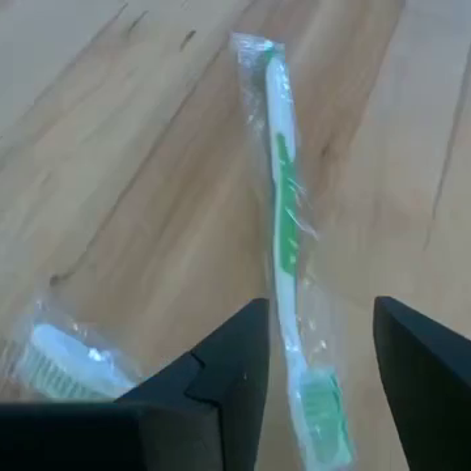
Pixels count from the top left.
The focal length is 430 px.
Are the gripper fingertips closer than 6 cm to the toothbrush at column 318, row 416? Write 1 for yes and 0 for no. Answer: 1
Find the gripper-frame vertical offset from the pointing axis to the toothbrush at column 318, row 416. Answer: 4.5 cm down
